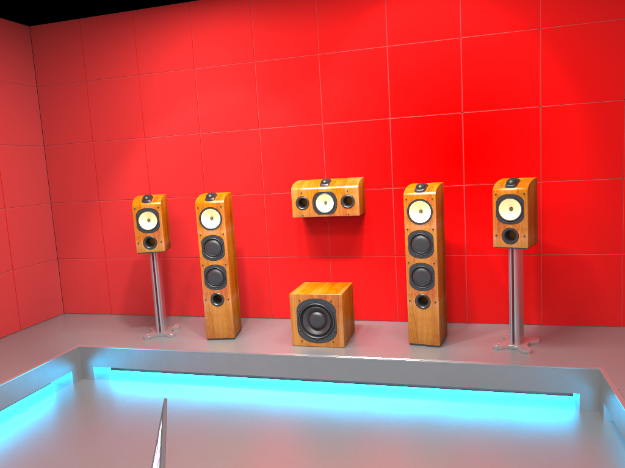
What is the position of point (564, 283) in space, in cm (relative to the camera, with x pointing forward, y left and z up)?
(371, -172, -34)

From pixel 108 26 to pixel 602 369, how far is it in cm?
427

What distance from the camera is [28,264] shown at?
178 inches

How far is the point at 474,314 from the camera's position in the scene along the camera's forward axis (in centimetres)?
390

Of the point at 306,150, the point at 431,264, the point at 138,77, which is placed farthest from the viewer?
the point at 138,77

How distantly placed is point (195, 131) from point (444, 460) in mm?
2984

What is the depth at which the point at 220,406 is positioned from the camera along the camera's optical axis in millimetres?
3363

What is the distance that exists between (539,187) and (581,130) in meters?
0.44

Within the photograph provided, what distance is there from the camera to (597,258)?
143 inches

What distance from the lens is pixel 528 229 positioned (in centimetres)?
319

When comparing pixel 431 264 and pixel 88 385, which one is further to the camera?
pixel 88 385

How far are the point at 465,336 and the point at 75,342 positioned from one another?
9.21 ft

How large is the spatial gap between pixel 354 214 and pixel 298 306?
760 mm

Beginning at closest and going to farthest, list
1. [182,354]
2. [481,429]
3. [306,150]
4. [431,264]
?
[481,429] → [431,264] → [182,354] → [306,150]

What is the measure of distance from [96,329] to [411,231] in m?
2.64

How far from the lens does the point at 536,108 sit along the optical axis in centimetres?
360

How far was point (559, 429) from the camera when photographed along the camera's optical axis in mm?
2847

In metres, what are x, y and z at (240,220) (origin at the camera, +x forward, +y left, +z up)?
(4.29, 0.57, 0.10)

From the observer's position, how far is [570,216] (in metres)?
3.64

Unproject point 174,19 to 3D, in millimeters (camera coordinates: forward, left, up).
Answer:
(4208, 1075, 1668)

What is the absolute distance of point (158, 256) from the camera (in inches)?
159

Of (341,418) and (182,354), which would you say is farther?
(182,354)
